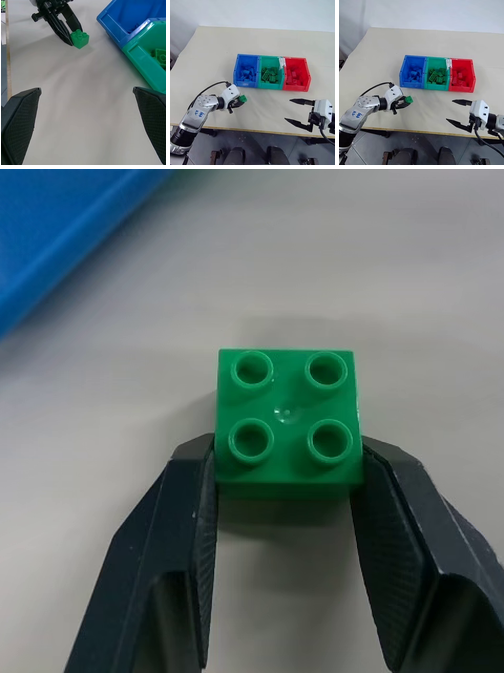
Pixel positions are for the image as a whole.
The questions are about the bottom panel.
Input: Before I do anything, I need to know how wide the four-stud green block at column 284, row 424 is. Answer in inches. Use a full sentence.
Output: The four-stud green block at column 284, row 424 has a width of 1.2 in.
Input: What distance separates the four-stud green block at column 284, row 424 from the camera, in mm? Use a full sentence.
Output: In camera coordinates, the four-stud green block at column 284, row 424 has a depth of 91 mm.
